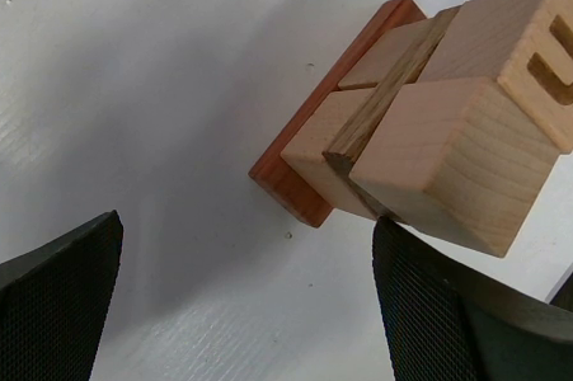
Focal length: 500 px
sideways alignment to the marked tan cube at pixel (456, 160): right 1.8in
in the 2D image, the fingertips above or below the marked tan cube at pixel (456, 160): below
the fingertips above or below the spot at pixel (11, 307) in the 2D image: above
